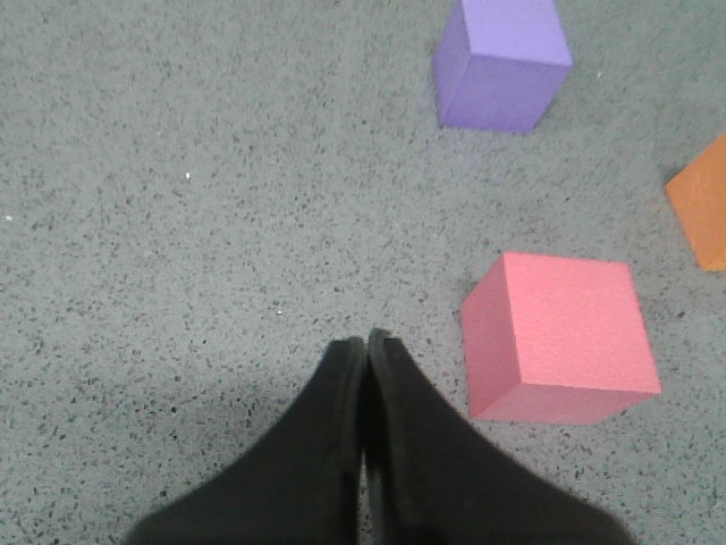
A laser rangefinder at the camera fires one pulse that strikes both the pink-red cube near (558, 352) and the orange cube near (697, 192). Does the reflection off the pink-red cube near (558, 352) come back later?
(a) no
(b) yes
a

Moving the purple cube near (503, 61) the least distance sideways to touch a side border, which border, right or left, would it touch?
(a) right
(b) left
a

For an arm entering from the right edge of the camera's view, which of the pink-red cube near (558, 352) or the orange cube near (697, 192) is first in line?
(a) the pink-red cube
(b) the orange cube
b

Consider two claims. First: the pink-red cube near (558, 352) is farther from the lens than the orange cube near (697, 192). Second: the orange cube near (697, 192) is farther from the lens than the pink-red cube near (558, 352). Which one is wrong, the first claim or the second claim?
(a) the first claim
(b) the second claim
a

With x increasing rightward in the image, would sorting the list [the pink-red cube near (558, 352), the orange cube near (697, 192)] by descending x leave it unchanged?
(a) yes
(b) no
b

After turning this image 90 degrees to the right, is the purple cube near (503, 61) in the bottom or top half?
(a) bottom
(b) top
a

